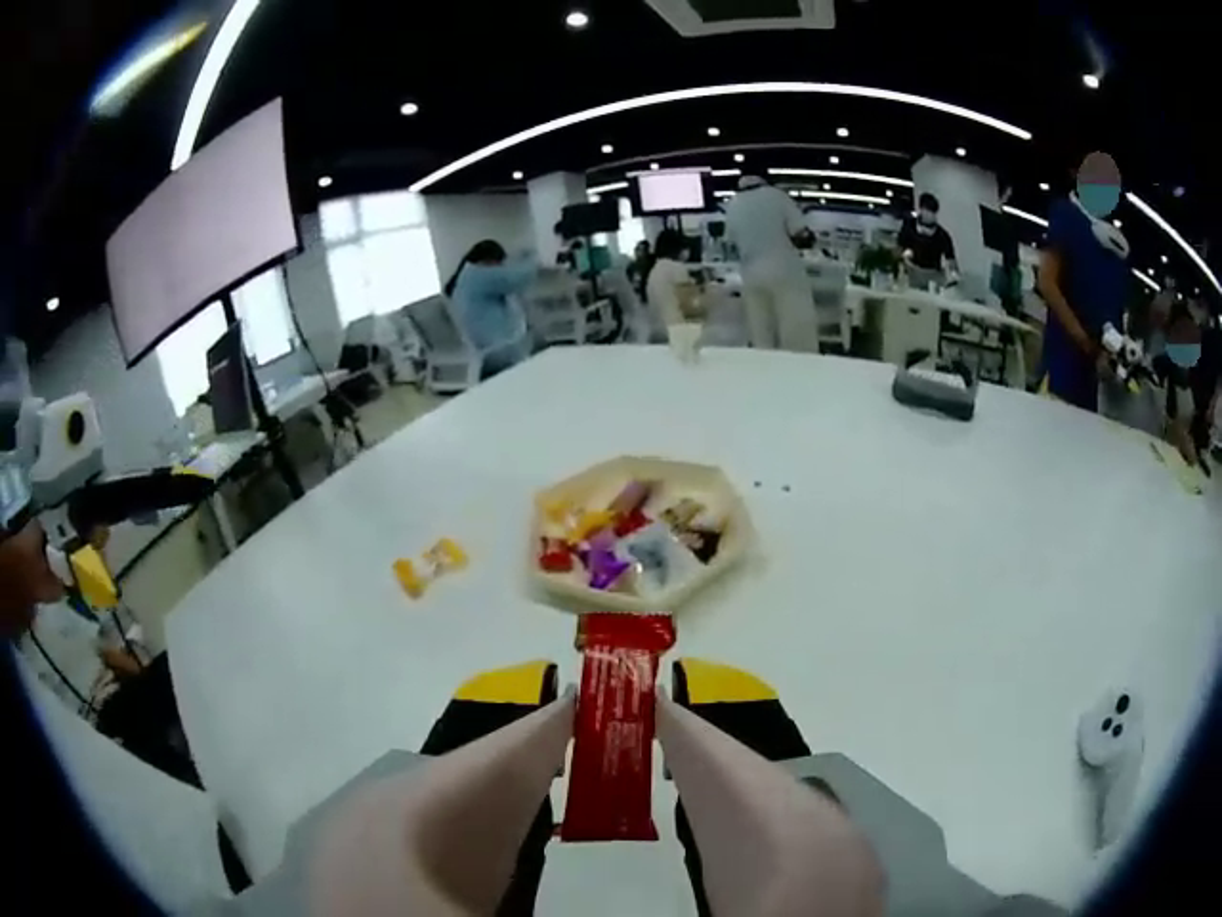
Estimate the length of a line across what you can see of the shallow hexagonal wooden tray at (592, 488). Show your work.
Real size ≈ 19.9 cm
Edges: (529, 534), (753, 534)
Size in the image = 753 − 529 = 224 px
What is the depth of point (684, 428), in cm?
57.5
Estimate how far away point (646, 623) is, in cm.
13.2
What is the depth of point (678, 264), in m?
2.16
